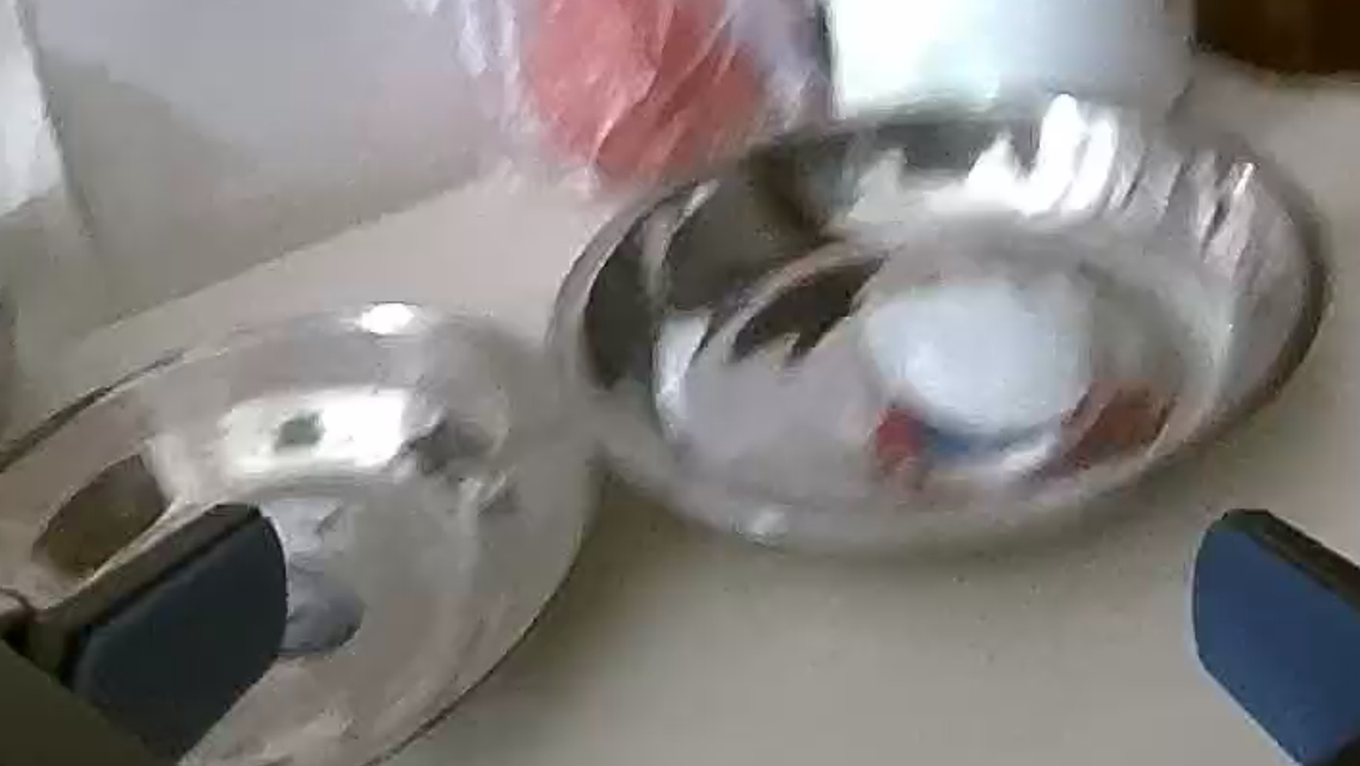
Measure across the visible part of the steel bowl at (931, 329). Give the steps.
Real size ≈ 15.6 cm
Edge pixels: (580, 383), (1325, 268)
Size in pixels = √((1325 − 580)² + (383 − 268)²) = 754 px
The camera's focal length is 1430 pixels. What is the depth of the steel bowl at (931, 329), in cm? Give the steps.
Distance from the camera = focal length × real size ÷ size in pixels = 1430 × 15.6 ÷ 754 = 29.6 cm
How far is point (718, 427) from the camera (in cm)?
29.9
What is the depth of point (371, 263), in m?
0.41
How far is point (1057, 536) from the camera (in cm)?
26.4
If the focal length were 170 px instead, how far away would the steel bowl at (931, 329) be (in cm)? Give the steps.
Distance from the camera = focal length × real size ÷ size in pixels = 170 × 15.6 ÷ 754 = 3.5 cm
